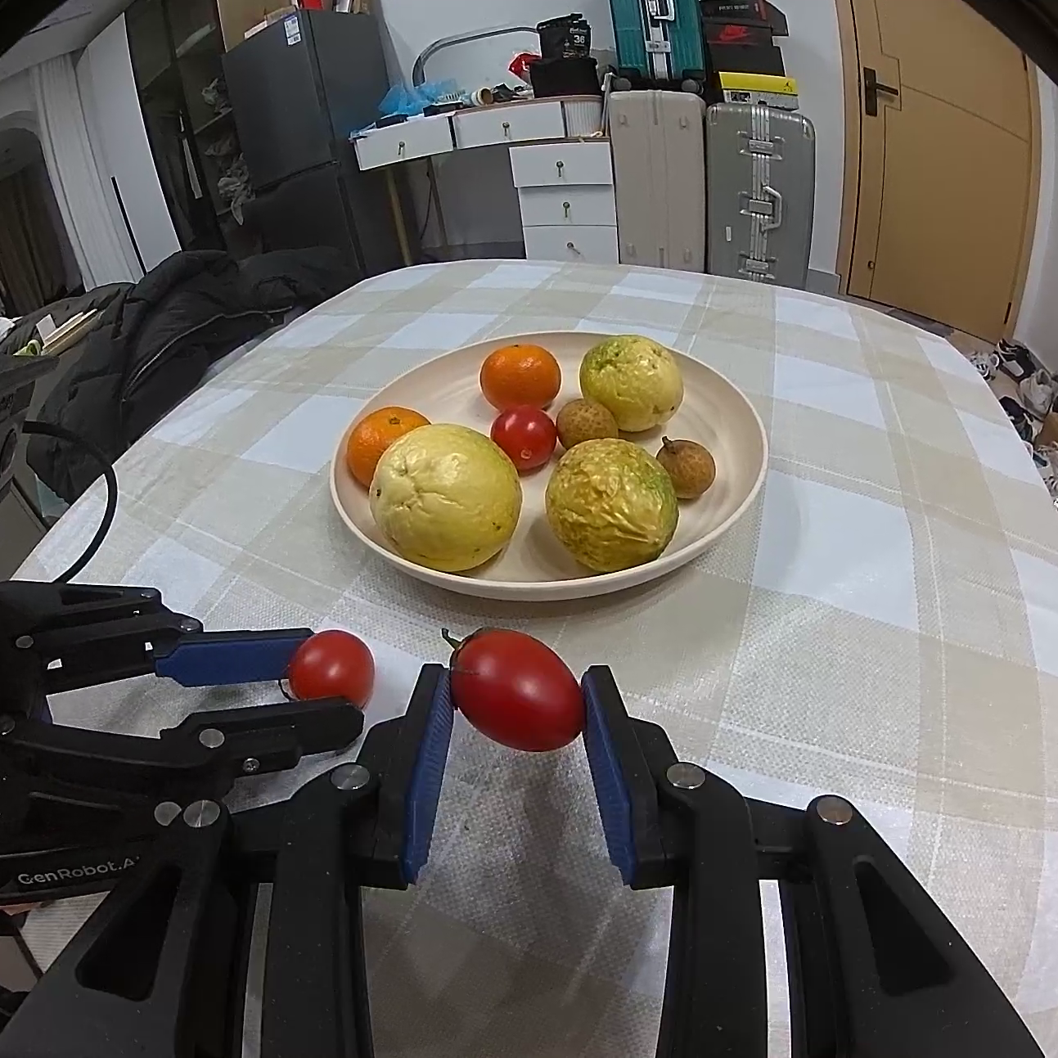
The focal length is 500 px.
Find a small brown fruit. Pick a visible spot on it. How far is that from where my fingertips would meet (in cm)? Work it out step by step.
Where the fingertips would meet: at (519, 698), depth ≈ 12.9 cm
Small brown fruit: at (688, 461), depth ≈ 19.9 cm
Forward = object depth - fingertip depth = 19.9 - 12.9 = 7.0 cm
Right of the fingertips ≈ 7.2 cm
Down from the fingertips ≈ -7.8 cm
Straight-line distance = sqrt(forward^2 + right^2 + down^2) = sqrt(7.0^2 + 7.2^2 + (-7.8)^2) = 12.7 cm
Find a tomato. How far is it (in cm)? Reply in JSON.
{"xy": [334, 664], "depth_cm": 14.3}
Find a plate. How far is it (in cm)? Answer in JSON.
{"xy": [533, 568], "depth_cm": 19.8}
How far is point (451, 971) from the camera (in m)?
0.10
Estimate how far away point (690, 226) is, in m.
1.49
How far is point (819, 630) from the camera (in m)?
0.17
